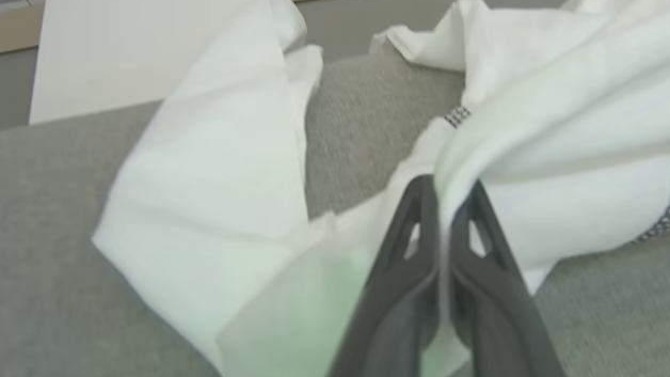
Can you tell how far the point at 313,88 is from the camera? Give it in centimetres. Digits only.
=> 20.8
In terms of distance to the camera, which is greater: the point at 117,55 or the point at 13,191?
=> point at 117,55
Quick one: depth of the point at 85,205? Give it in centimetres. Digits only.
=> 19.6
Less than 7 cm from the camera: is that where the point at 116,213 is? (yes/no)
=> no
